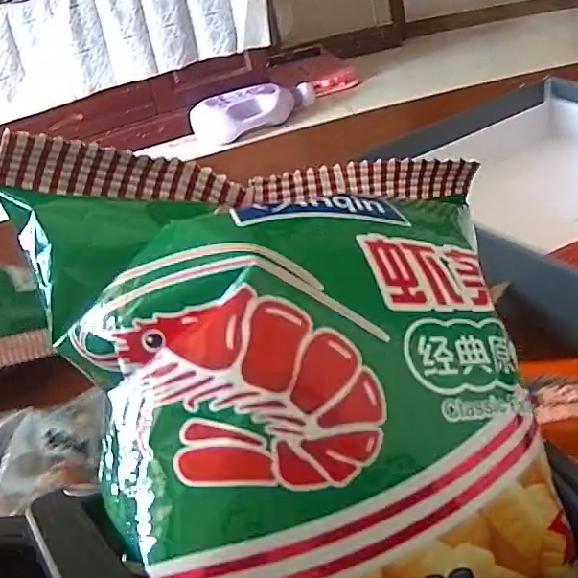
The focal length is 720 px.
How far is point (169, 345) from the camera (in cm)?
9.0
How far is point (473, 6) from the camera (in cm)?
272.1
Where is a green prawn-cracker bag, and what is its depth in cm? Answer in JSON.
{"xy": [324, 459], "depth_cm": 8.3}
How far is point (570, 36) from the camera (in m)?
2.25
